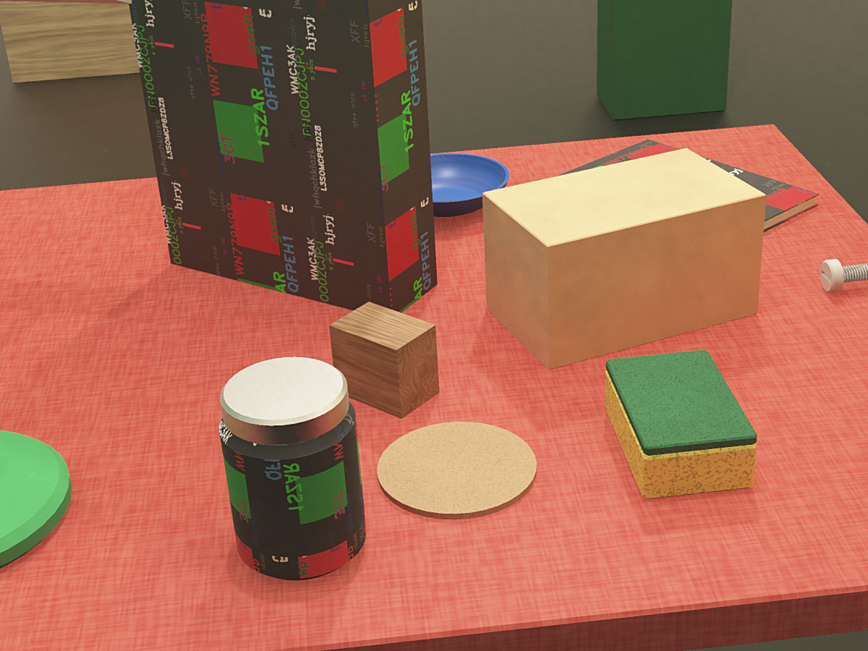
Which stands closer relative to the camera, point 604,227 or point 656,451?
point 656,451

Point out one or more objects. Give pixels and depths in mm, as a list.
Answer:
- box (622, 255): 849 mm
- sponge (679, 424): 739 mm

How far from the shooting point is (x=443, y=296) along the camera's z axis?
3.165ft

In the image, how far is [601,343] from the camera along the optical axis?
874 mm

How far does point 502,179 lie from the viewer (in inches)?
43.25

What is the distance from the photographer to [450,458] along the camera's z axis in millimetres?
777

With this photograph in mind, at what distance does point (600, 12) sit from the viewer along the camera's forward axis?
3289mm

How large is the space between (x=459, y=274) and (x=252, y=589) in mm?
367

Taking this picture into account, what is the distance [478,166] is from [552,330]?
31.0 cm

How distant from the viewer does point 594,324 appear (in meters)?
0.865

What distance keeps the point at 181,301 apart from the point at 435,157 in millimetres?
274

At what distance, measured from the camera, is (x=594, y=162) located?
3.754 feet

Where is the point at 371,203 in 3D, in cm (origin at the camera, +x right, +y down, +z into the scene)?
(-4.2, -8.2, 89.8)

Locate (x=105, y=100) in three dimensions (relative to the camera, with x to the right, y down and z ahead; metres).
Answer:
(-0.881, -0.603, 3.598)

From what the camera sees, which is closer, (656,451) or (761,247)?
(656,451)

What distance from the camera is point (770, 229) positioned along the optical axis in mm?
1034

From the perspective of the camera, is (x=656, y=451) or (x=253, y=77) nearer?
(x=656, y=451)

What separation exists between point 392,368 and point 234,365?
136 mm
